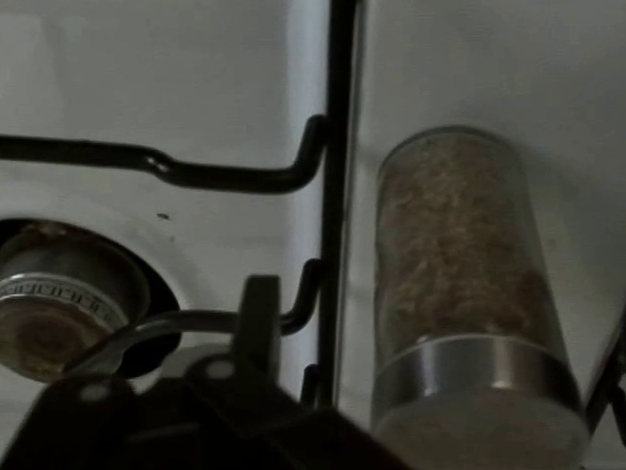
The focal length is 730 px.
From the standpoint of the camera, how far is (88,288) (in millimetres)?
292

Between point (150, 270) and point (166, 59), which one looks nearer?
point (166, 59)

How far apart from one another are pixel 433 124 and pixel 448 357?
0.08m

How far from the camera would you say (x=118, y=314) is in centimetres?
30.0

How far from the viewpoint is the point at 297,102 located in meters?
0.23

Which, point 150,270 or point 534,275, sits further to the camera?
point 150,270

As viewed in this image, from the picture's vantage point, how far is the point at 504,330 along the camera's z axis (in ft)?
0.50

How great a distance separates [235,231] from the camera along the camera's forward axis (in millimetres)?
274

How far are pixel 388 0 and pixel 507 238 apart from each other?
6.6 cm

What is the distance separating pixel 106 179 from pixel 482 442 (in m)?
0.17

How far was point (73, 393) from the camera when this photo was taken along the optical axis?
0.11 m

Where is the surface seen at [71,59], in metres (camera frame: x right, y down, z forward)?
(-0.077, -0.056, 0.232)

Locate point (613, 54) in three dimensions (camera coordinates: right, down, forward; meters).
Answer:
(0.077, -0.046, 0.189)

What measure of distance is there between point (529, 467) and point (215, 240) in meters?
0.16

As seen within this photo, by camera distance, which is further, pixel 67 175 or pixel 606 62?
pixel 67 175

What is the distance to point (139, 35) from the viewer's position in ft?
0.73

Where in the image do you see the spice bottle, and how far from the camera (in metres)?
(456,248), 0.170 metres

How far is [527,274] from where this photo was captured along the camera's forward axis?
16.8cm
